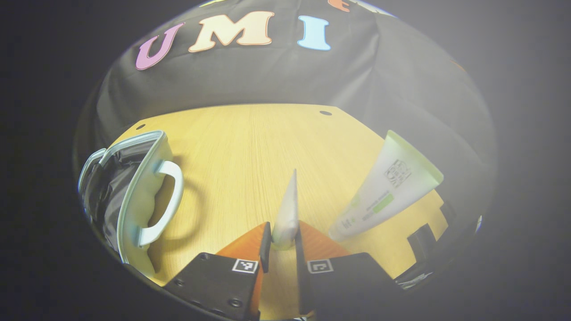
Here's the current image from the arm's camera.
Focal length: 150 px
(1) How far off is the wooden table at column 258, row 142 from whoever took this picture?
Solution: ~323 millimeters
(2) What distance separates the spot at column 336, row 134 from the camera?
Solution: ~405 millimeters
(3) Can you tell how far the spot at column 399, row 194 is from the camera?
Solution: ~73 millimeters
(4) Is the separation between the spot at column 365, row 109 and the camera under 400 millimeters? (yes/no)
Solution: no
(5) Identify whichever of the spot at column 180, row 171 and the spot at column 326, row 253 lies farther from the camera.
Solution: the spot at column 180, row 171
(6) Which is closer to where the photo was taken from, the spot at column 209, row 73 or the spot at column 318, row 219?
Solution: the spot at column 318, row 219
